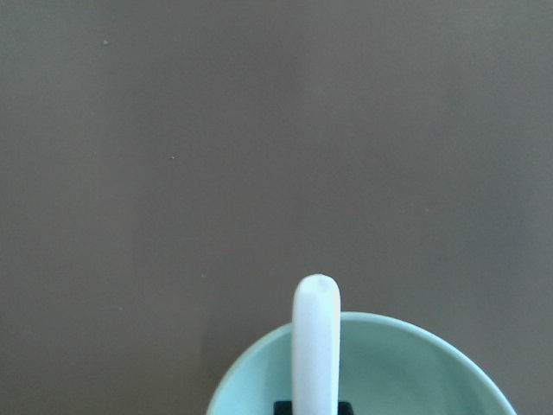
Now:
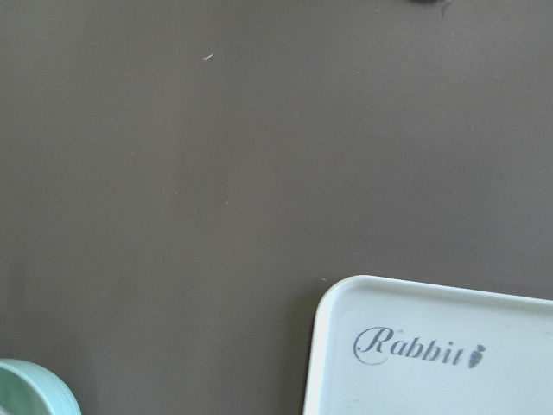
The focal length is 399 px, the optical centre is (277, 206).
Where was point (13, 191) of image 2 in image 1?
[243, 86]
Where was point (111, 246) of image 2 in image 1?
[425, 138]
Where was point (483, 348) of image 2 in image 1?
out of view
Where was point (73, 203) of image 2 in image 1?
[345, 87]
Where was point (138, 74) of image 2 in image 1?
out of view
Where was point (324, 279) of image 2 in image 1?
out of view
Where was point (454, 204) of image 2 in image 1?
out of view
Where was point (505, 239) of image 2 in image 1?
out of view
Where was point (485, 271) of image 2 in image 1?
out of view
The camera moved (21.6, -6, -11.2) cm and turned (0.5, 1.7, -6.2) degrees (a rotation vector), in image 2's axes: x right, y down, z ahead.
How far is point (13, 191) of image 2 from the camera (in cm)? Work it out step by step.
Match in image 1: (243, 86)
Lens distortion: small
Corrected for the turn = (243, 86) rotated by (-0.5, -1.7, 6.2) degrees = (244, 86)
Shift in x = 244 - 13 = 231 px
Pixels from centre = 244 - 277 = -33 px
Depth = (focal length × move right - pixels from centre × move ahead) / shift = (399 × 21.6 - (-33) × (-11.2)) / 231 = (8618.4 - 369.6) / 231 = 8248.8 / 231 = 35.7 cm
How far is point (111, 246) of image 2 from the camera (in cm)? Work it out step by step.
Match in image 1: (425, 138)
Lens distortion: small
Corrected for the turn = (425, 138) rotated by (-0.5, -1.7, 6.2) degrees = (418, 158)
Shift in x = 418 - 111 = 307 px
Pixels from centre = 418 - 277 = 141 px
Depth = (focal length × move right - pixels from centre × move ahead) / shift = (399 × 21.6 - 141 × (-11.2)) / 307 = (8618.4 - (-1579.2)) / 307 = 10197.6 / 307 = 33.2 cm
